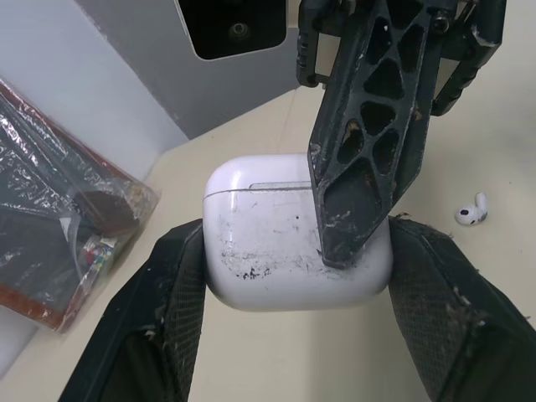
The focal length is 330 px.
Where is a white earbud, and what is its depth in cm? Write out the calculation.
Pixel: (470, 215)
Edge pixels: (459, 224), (486, 201)
Span in the image = sqrt((486 - 459)**2 + (224 - 201)**2) = 35 px
Actual span ~ 2.2 cm
Distance from the camera = focal length * actual span / span in the image = 330 * 2.2 / 35 = 20.7 cm
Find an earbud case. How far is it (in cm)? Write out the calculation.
Pixel: (265, 265)
Edge pixels: (293, 154), (300, 309)
Span in the image = sqrt((300 - 293)**2 + (309 - 154)**2) = 155 px
Actual span ~ 4.2 cm
Distance from the camera = focal length * actual span / span in the image = 330 * 4.2 / 155 = 8.9 cm
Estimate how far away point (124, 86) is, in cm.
78.5
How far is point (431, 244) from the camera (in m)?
0.073
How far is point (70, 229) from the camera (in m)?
0.480
